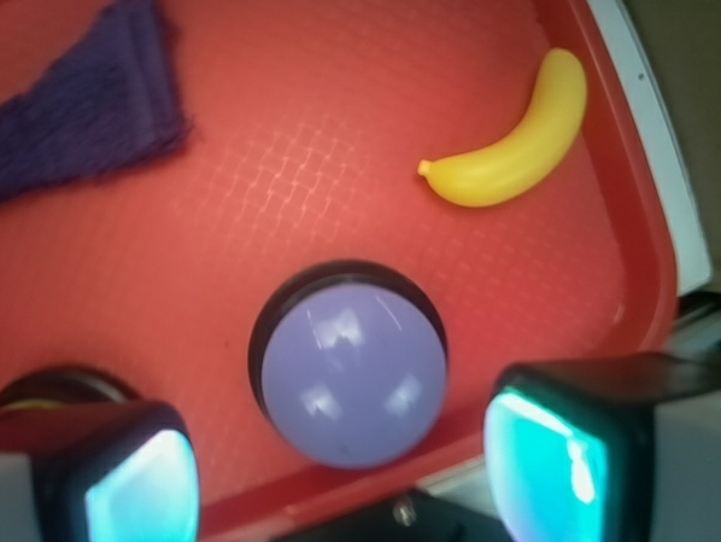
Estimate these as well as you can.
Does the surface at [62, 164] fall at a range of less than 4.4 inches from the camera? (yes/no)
no

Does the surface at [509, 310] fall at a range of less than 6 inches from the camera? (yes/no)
no

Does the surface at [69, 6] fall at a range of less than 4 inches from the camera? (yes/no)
no

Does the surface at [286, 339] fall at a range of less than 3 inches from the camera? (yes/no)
no

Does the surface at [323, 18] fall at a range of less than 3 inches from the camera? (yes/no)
no

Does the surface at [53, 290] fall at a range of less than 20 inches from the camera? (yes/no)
yes

